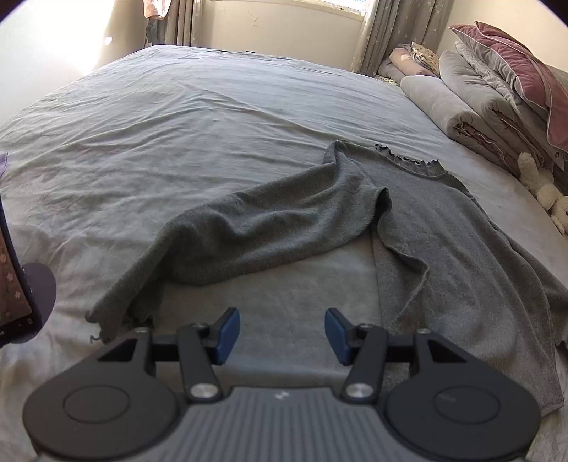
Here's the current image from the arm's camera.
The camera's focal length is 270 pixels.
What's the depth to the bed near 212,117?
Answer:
41.8 cm.
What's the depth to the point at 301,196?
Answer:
28.7 cm.
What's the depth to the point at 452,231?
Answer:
30.8 cm.
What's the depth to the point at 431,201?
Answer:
35.0 cm.
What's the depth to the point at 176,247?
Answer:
16.8 cm.
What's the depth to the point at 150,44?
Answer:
157.2 cm.
